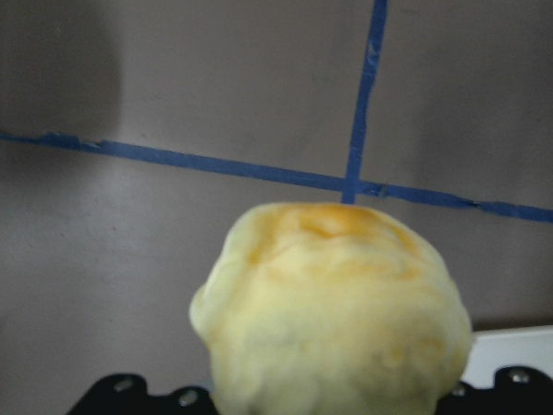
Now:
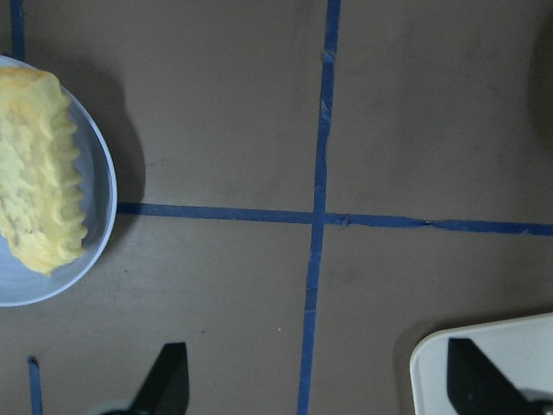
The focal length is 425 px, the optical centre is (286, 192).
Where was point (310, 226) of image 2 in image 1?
[339, 194]
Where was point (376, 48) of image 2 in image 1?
out of view
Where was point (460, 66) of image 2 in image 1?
[534, 21]
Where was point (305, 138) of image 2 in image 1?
[346, 87]
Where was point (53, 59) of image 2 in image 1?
out of view
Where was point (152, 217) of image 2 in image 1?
[151, 164]
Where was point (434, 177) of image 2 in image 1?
[490, 150]
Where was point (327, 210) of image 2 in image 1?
[362, 177]
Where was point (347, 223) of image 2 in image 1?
[383, 195]
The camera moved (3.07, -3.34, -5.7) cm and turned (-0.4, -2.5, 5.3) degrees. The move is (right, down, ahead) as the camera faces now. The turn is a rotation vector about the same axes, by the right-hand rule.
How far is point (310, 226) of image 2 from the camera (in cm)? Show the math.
Same point in image 1: (339, 194)
Lens distortion: small
Corrected for the turn = (339, 194) rotated by (0.4, 2.5, -5.3) degrees = (358, 185)
Parallax in x = 358 - 310 = 48 px
Pixels from centre = 358 - 286 = 72 px
Depth = (focal length * move right - pixels from centre * move ahead) / parallax = (425 * 3.07 - 72 * (-5.7)) / 48 = (1304.75 - (-410.4)) / 48 = 1715.15 / 48 = 35.7 cm
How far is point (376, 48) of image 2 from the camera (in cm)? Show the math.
Same point in image 1: out of view, so can't triangulate
Estimated depth: about 33.0 cm
